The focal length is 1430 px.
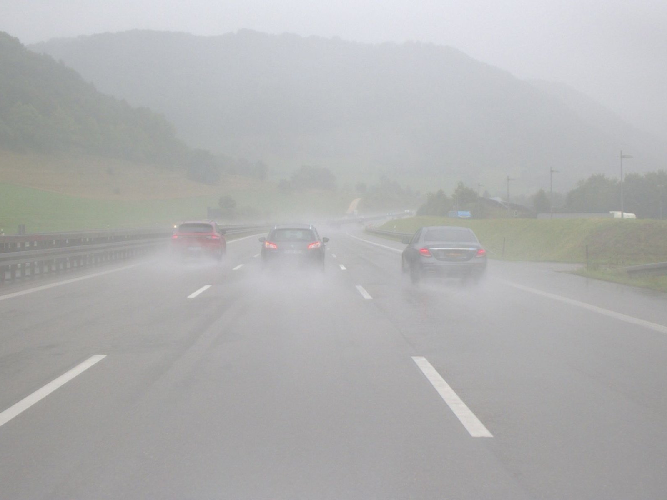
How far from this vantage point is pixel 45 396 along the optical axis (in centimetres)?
1247

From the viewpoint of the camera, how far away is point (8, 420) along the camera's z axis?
10.9 meters

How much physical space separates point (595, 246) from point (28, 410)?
163 feet

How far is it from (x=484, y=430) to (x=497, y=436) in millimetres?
247

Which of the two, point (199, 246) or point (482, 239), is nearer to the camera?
point (482, 239)

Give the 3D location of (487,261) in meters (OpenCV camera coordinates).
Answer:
(3.59, 0.27, 33.38)

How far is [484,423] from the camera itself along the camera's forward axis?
10796 mm

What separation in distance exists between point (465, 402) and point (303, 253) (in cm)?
2578

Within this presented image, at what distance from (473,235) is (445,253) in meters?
0.78

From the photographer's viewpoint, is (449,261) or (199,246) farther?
(199,246)

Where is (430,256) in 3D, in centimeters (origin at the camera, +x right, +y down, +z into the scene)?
(226, 16, 3343)

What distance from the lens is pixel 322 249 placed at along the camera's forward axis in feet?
124

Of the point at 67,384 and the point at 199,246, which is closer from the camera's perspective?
the point at 67,384

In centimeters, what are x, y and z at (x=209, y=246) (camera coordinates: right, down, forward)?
(-452, -12, 5185)

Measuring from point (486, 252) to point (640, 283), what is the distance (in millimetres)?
4439

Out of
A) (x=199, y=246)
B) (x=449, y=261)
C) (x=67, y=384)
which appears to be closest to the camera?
(x=67, y=384)

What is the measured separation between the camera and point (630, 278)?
3701cm

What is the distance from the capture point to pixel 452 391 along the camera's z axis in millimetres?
13053

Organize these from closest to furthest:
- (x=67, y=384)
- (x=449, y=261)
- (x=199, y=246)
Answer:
(x=67, y=384)
(x=449, y=261)
(x=199, y=246)

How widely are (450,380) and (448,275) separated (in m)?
19.7

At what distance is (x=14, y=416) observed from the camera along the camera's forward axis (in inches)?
434

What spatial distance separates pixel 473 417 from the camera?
1118 centimetres

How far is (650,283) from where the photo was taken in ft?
112
